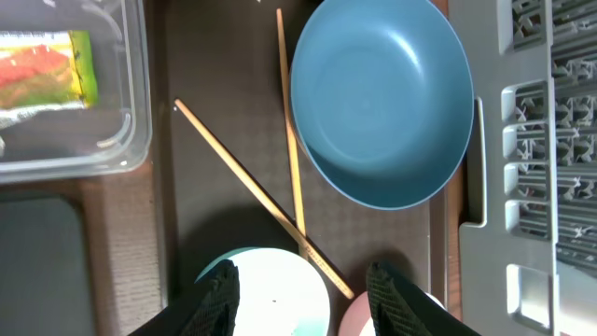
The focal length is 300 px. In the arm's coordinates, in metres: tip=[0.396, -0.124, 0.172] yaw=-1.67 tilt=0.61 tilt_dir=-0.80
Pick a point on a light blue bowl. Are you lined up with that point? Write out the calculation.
Light blue bowl: at (382, 82)
Spot straight below the gripper: (213, 207)
Error right in the image ≈ 0.172 m
Error up in the image ≈ 0.125 m
Image right, in the arm's axes = (cos(yaw), sin(yaw)) = (cos(-1.67), sin(-1.67)) = (-0.099, -0.995)
Image up, in the arm's axes = (-sin(yaw), cos(yaw)) = (0.995, -0.099)
Move = error right * image right + error up * image up = 0.172 * (-0.099, -0.995) + 0.125 * (0.995, -0.099) = (0.107, -0.184) m
Target = tip + move = (0.396, -0.124) + (0.107, -0.184) = (0.503, -0.308) m
Length of the move = sqrt(0.107^2 + (-0.184)^2) = 0.213 m
Lined up (within 0.02 m)? 0.213 >= 0.02, so no
